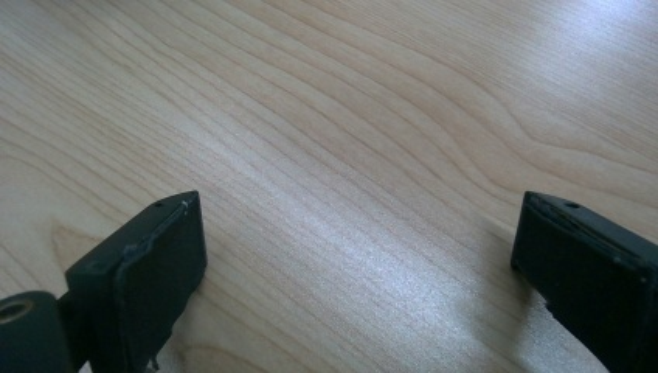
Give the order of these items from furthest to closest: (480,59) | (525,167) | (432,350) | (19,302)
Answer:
(480,59) → (525,167) → (432,350) → (19,302)

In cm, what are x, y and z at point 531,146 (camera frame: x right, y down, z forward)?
(7.1, -1.4, 11.8)

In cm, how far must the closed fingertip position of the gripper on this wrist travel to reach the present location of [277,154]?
3.2

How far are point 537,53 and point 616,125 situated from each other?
0.041m

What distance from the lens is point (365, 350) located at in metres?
0.089

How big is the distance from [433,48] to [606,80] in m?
0.068

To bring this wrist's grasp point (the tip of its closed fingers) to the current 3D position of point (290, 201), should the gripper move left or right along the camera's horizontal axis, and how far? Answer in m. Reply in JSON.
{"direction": "left", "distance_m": 0.021}

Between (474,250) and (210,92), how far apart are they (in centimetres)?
10.9

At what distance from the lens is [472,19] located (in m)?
0.148

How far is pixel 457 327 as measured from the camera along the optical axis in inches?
3.59

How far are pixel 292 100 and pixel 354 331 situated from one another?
0.083 meters

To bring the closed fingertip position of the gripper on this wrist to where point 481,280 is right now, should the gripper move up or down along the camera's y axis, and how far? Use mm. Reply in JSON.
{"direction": "down", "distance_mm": 21}

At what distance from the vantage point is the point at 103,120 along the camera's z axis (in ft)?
0.406

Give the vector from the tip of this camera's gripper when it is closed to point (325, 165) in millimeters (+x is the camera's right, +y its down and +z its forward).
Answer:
(-10, -13, 2)

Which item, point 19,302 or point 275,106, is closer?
point 19,302

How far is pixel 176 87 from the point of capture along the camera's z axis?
131 mm

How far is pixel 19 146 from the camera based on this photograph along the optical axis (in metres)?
0.119

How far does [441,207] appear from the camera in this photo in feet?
0.352

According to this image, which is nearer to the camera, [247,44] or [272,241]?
[272,241]

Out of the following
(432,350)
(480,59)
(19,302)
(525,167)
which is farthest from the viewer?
(480,59)

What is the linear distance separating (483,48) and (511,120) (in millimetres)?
37

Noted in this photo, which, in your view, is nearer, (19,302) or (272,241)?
(19,302)

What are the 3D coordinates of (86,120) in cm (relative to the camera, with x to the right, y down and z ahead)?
(-9.0, -2.4, 12.4)

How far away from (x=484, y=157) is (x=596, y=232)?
5.6 centimetres

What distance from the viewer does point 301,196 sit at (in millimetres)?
109

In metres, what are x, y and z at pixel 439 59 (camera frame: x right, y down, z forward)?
(0.045, -0.051, 0.137)

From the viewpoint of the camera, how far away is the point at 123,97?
0.129 m
